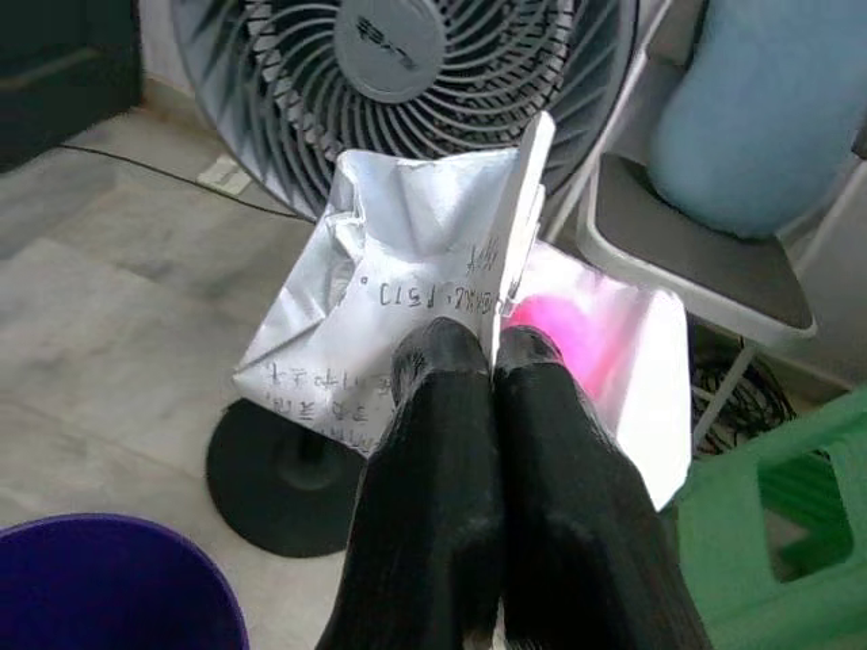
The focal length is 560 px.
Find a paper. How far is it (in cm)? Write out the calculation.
Location: (420, 240)
Edges: (330, 437), (466, 155)
Size in pixels = √((466 − 330)² + (437 − 155)²) = 313 px
True size ≈ 7.5 cm
Distance = focal length × true size / size in pixels = 560 × 7.5 / 313 = 13.4 cm
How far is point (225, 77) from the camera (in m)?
0.35
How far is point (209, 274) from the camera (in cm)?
102.9
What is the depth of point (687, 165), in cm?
88.8
